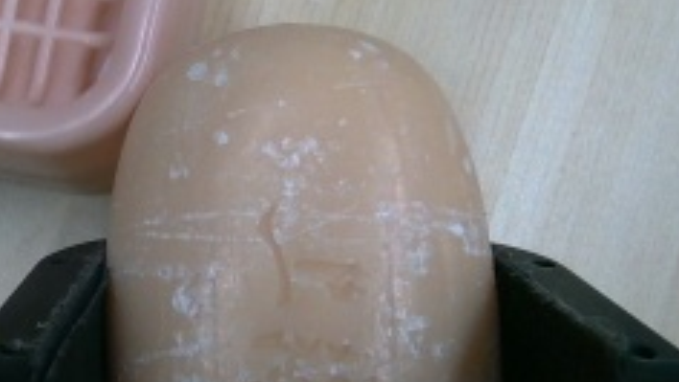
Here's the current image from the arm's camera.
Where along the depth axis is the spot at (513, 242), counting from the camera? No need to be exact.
Approximately 14cm.
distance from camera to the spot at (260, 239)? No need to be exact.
Depth: 8cm.
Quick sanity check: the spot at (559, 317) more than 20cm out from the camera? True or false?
false
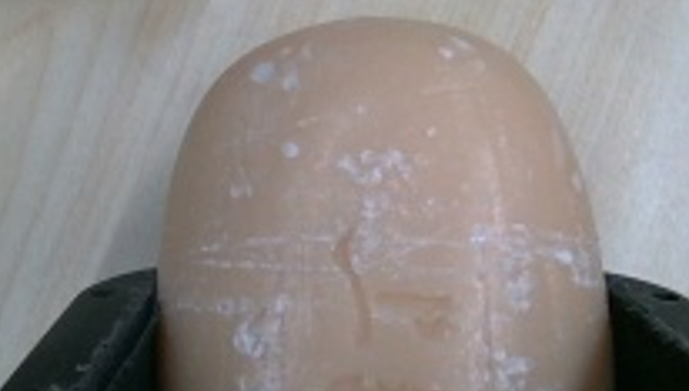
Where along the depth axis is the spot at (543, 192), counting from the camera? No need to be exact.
Approximately 8cm.
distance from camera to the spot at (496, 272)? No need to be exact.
Depth: 8cm.
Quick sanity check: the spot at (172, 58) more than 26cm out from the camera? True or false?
false
